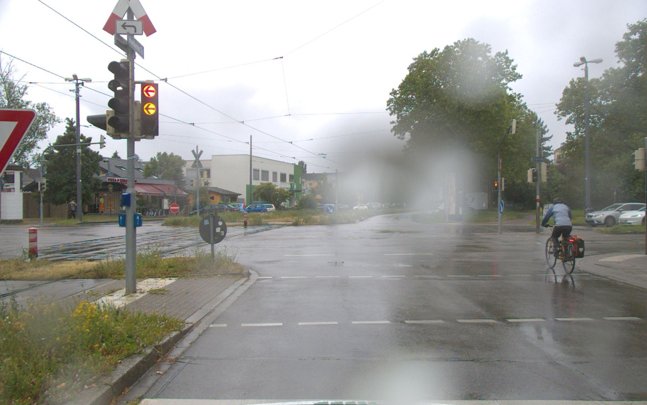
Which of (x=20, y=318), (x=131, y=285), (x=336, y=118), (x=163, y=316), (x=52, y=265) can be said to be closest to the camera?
(x=20, y=318)

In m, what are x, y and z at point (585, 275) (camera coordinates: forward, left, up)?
(11.56, -5.45, -1.54)

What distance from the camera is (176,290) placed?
29.7 feet

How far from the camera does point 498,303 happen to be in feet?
26.8

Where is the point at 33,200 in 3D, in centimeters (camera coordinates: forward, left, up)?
(5202, 2827, -9)

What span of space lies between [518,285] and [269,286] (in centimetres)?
463

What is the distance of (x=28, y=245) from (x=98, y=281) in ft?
13.9

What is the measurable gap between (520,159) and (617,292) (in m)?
43.9

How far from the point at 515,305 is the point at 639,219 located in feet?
87.3

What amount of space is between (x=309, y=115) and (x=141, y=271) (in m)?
26.1

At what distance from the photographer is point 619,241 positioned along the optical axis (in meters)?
20.0

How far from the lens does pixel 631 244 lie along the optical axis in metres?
17.8

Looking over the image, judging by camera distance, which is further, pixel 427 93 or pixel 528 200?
pixel 528 200

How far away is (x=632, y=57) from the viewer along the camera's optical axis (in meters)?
10.1

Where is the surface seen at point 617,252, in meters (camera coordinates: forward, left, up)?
(16.32, -8.65, -1.52)

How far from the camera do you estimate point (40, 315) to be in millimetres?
5618

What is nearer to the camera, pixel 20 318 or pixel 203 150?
pixel 20 318

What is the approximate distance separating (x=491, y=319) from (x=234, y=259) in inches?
264

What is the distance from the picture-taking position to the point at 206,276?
10578mm

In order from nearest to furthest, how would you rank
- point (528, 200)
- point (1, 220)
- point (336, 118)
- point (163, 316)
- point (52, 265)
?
1. point (163, 316)
2. point (52, 265)
3. point (336, 118)
4. point (1, 220)
5. point (528, 200)

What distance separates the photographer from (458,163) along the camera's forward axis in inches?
2114

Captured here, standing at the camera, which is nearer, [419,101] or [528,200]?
[419,101]

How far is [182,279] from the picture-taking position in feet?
33.7
